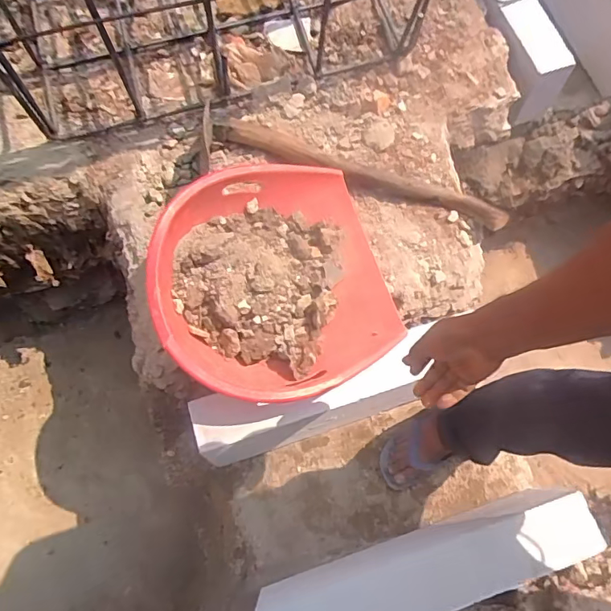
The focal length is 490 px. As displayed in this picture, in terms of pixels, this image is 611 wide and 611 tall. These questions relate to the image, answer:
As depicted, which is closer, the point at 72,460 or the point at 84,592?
the point at 84,592

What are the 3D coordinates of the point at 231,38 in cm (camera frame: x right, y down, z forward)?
(-18.9, -67.7, 123.4)

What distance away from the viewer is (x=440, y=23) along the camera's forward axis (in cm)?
130.7

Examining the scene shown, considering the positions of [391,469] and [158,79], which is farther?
[158,79]

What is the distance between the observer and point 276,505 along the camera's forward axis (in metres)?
1.061

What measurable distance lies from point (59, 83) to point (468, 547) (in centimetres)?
135.9

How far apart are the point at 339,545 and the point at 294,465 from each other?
7.44 inches

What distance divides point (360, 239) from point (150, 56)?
2.478 ft

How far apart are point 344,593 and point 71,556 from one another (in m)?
1.239

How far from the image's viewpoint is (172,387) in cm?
98.3

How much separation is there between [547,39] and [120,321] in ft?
5.493

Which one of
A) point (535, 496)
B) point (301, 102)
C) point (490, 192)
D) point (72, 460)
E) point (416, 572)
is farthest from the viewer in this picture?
point (72, 460)

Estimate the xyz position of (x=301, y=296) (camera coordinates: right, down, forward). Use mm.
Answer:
(-8, -18, 927)

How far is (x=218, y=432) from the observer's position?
2.926 feet

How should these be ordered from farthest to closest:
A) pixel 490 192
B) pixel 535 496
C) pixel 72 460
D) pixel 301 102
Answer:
pixel 72 460, pixel 490 192, pixel 301 102, pixel 535 496

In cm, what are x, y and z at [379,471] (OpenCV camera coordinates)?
(16.5, 36.9, 107.9)

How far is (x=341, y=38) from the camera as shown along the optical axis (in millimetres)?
1272

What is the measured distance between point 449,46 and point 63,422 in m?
1.770

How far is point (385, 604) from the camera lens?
0.813 m

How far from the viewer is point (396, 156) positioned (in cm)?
112.9

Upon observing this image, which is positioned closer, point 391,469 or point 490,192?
point 391,469

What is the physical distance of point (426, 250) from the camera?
1028 millimetres

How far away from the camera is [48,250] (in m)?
1.361
